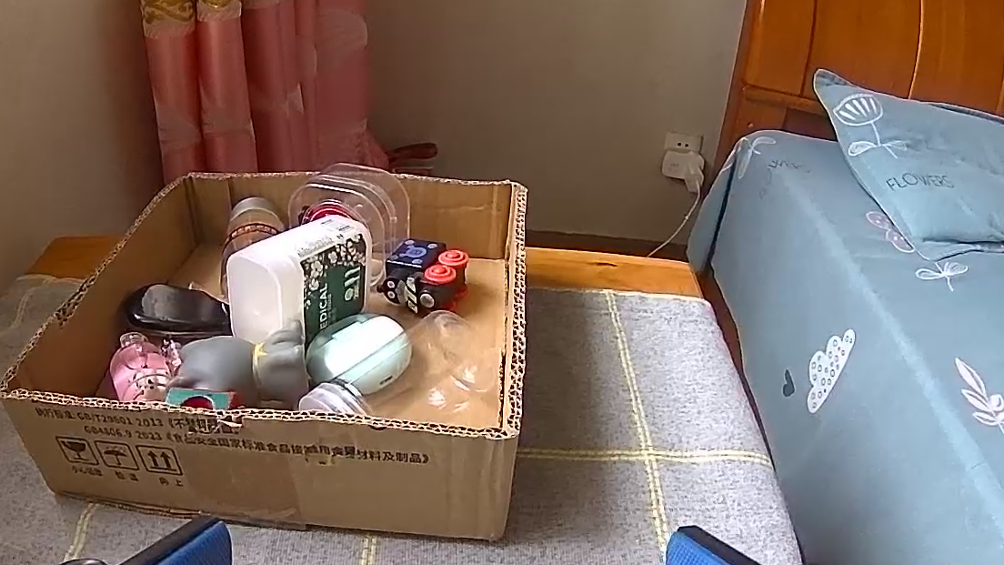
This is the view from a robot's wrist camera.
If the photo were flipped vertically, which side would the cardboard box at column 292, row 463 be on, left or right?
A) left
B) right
A
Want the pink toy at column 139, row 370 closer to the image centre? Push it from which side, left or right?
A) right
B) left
B
